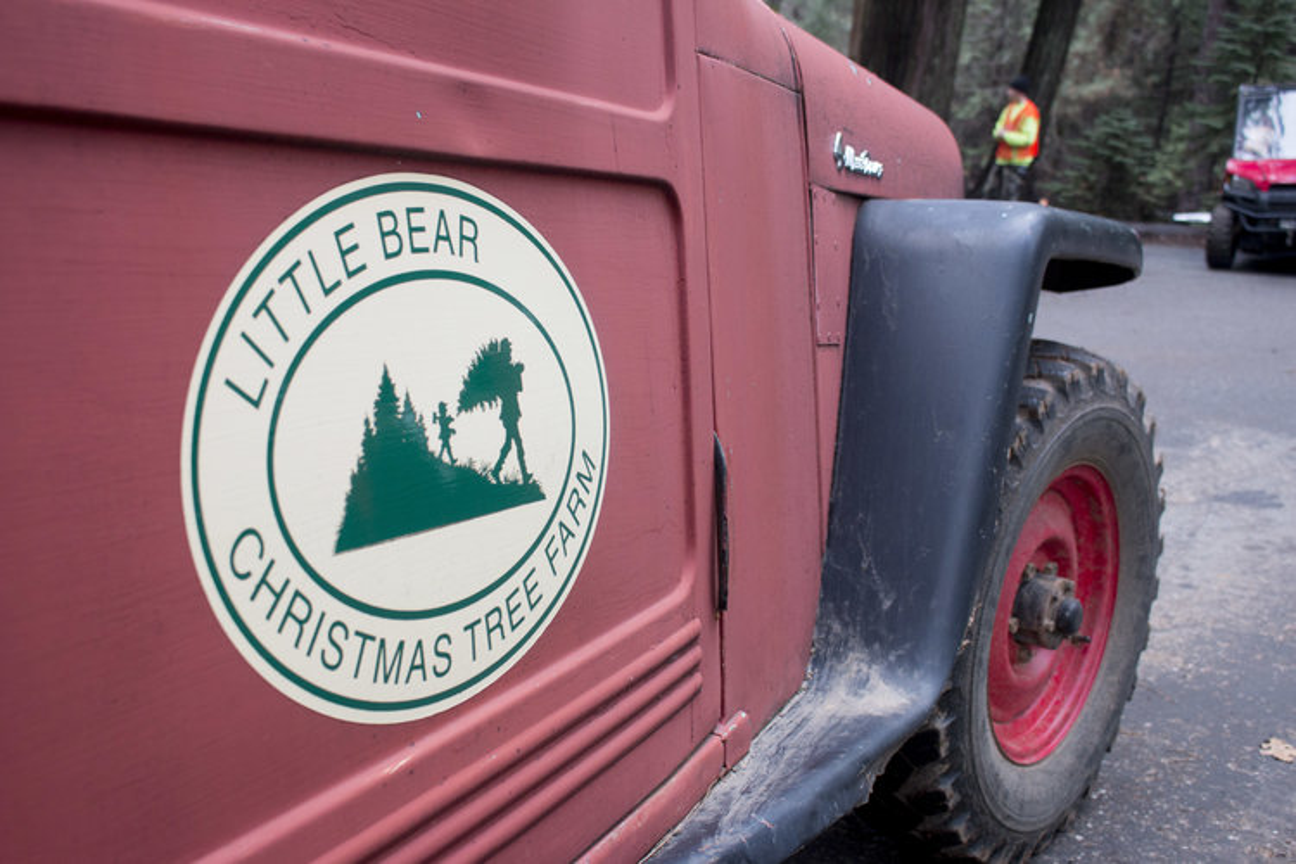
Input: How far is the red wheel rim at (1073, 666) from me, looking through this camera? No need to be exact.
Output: Roughly 90 in from the viewpoint.
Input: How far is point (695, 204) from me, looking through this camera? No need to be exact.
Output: Roughly 60 in from the viewpoint.
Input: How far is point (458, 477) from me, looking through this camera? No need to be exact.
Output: Roughly 49 in from the viewpoint.
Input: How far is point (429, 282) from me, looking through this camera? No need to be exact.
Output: Roughly 47 in from the viewpoint.
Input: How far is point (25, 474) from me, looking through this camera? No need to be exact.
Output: Roughly 38 in from the viewpoint.
